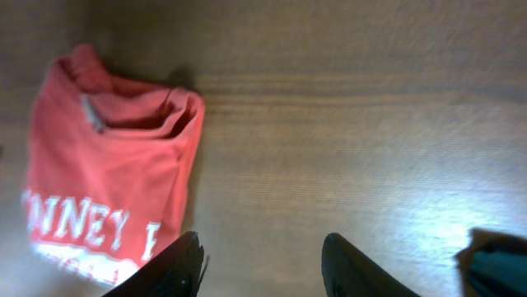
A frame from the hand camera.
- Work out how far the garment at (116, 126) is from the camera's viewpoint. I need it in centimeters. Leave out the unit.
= 24.2
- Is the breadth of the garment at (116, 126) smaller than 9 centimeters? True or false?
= False.
